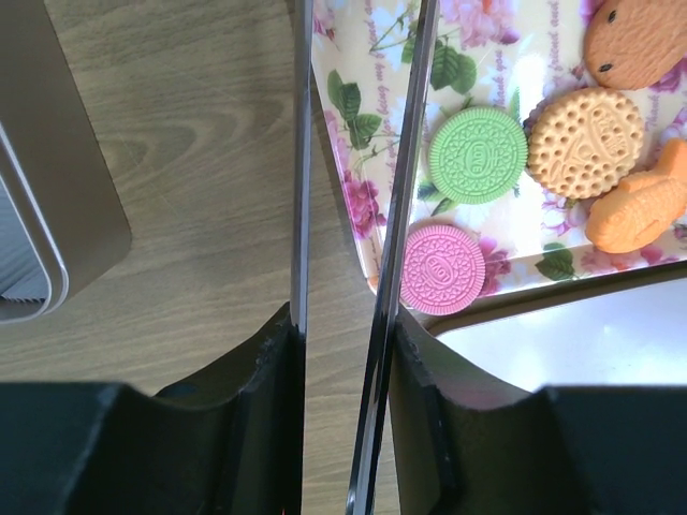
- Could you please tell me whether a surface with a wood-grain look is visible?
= Yes, a surface with a wood-grain look is visible.
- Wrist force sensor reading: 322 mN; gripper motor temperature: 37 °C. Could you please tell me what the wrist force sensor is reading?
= The wrist force sensor is reading 322 mN.
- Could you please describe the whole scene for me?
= A gripper with two long, thin metal fingers is held above a wood-grain surface. At the upper right, a floral-patterned tray holds several cookie-like items in green, pink, tan and orange. Part of a greyish container is at the left, and part of a white, shiny object is at the lower right.
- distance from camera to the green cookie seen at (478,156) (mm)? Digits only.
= 190
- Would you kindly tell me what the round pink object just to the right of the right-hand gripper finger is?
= It looks like a round, embossed sandwich cookie.
